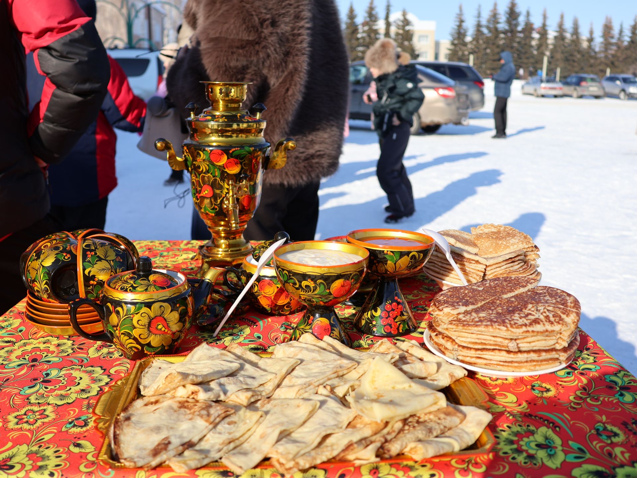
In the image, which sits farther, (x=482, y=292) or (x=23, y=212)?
(x=23, y=212)

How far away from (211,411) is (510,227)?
1.31 meters

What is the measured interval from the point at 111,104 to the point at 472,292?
8.99ft

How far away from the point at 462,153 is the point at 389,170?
5016 mm

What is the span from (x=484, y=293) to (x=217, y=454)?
75 cm

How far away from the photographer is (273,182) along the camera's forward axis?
2518 millimetres

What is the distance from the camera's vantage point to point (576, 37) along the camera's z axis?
2147 inches

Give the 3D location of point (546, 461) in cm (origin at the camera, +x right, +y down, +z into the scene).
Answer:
(37, 36, 84)

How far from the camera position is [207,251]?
1627 mm

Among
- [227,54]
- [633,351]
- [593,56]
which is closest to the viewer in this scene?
[227,54]

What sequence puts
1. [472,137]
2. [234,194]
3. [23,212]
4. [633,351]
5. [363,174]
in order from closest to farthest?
1. [234,194]
2. [23,212]
3. [633,351]
4. [363,174]
5. [472,137]

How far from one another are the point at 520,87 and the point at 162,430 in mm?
39976

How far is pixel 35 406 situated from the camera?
979mm

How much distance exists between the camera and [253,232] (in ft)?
8.67

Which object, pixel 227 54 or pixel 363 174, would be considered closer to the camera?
pixel 227 54

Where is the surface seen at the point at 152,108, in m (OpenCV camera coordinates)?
(-0.83, -0.65, 2.60)

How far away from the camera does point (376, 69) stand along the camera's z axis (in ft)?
19.6

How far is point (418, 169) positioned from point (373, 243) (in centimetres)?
762

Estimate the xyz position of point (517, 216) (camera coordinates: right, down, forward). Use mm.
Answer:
(2197, -251, 5777)

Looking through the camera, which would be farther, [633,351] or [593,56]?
[593,56]

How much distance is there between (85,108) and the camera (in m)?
1.97

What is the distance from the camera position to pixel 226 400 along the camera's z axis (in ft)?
3.02

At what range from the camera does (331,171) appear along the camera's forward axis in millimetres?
2709
